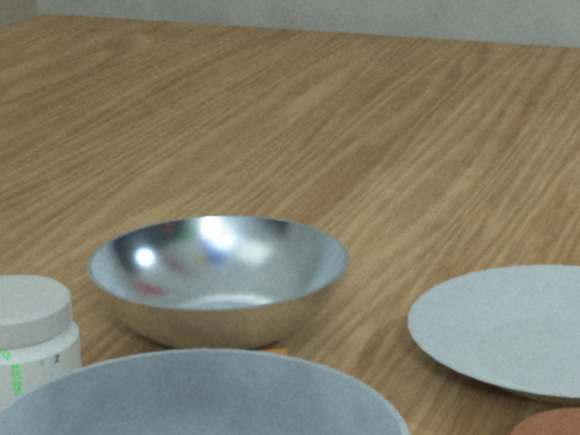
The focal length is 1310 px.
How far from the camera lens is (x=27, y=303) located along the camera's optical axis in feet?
1.929

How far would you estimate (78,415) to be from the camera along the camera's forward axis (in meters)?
0.563

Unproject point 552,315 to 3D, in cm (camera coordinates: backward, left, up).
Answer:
(-82.7, -16.7, -6.2)

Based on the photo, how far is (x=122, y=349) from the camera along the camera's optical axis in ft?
2.628

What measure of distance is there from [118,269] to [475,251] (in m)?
0.267

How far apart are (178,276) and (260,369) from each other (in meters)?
0.304

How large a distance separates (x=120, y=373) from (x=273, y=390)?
0.067 meters

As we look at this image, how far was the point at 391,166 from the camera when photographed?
1149 mm

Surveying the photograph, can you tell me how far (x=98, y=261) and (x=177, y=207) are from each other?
0.235 meters

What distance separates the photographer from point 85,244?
3.198 ft

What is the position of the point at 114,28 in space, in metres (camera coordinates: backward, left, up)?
(-1.748, 0.234, 0.252)

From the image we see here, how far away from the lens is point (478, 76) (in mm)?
1463

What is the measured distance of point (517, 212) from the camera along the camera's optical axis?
3.371 ft

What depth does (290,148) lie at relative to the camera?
1204 mm
